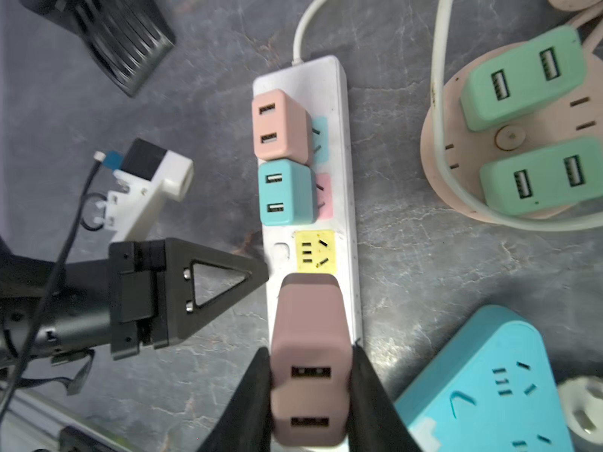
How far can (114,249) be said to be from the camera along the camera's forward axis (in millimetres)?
161

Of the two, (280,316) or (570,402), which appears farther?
(570,402)

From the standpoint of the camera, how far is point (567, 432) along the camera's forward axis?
0.155m

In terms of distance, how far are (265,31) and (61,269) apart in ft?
0.822

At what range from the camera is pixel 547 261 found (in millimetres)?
176

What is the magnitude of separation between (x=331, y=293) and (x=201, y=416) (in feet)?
0.971

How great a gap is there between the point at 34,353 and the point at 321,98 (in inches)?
9.71

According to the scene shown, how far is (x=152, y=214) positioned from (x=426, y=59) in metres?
0.245

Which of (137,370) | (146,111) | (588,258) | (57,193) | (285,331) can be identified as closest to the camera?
(285,331)

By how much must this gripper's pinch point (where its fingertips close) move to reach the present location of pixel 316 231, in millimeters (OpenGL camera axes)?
(10, 45, -108)

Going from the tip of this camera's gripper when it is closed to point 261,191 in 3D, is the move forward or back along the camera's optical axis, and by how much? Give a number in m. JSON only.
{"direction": "forward", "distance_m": 0.073}

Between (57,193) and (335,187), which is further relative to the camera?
(57,193)

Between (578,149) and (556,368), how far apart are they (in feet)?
0.505

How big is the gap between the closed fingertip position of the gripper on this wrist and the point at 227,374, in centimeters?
22.5

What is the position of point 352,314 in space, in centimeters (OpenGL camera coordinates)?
(4.0, -6.4, -19.9)

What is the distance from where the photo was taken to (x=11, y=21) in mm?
402

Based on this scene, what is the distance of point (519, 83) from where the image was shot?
0.114 metres

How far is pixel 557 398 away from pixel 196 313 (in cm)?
23.6

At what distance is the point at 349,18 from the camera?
0.219 meters

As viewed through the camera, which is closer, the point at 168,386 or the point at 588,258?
the point at 588,258

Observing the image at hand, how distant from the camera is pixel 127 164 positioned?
0.198 metres

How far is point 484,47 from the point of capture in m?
0.185

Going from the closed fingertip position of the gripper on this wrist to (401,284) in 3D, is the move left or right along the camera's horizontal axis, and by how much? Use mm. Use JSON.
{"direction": "right", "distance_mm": 81}

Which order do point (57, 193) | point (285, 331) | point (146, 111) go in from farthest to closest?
1. point (57, 193)
2. point (146, 111)
3. point (285, 331)

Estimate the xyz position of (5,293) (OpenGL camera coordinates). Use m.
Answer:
(-0.160, -0.034, -0.139)

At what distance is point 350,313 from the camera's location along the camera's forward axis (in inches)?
7.80

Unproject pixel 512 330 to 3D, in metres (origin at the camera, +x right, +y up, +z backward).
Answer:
(0.133, -0.062, -0.159)
